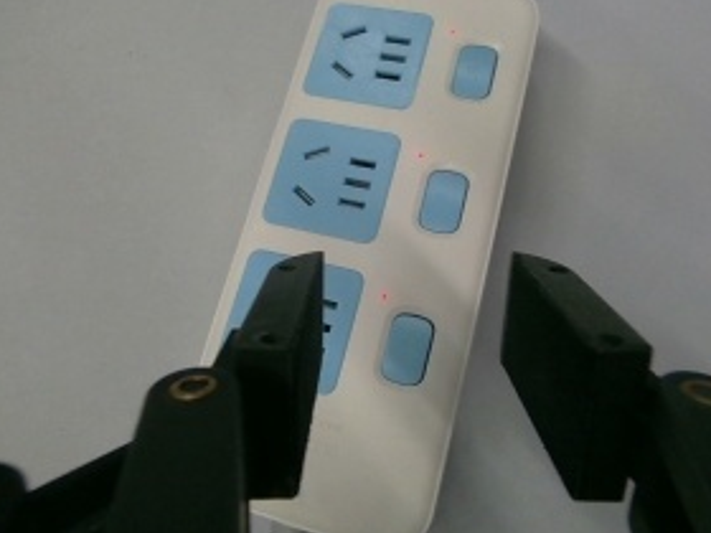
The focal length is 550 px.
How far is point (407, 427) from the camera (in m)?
0.139
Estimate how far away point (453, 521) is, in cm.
15.9
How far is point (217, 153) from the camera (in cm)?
20.2
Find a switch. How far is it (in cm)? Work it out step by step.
Pixel: (410, 336)
Edge pixels: (400, 384), (416, 315)
Span in pixels = sqrt((416 - 400)^2 + (384 - 315)^2) = 71 px
Real span: about 1.8 cm
Depth = focal length * real span / span in pixels = 550 * 1.8 / 71 = 13.9 cm
